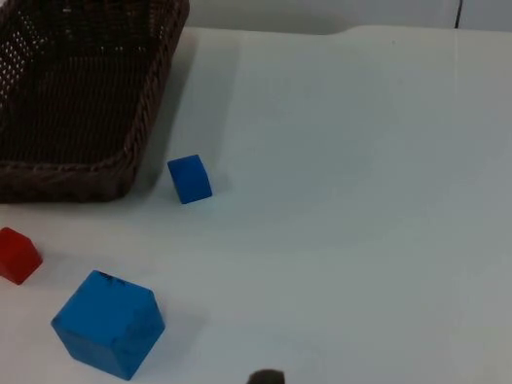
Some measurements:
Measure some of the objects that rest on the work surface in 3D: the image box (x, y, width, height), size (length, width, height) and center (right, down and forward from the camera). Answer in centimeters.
small blue cube: [52, 271, 113, 109]; [5.1, 5.0, 4.9]; [-10.0, 9.8, 42.3] cm
small blue cube: [167, 156, 45, 48]; [3.0, 2.5, 3.1]; [-5.8, -0.9, 54.1] cm

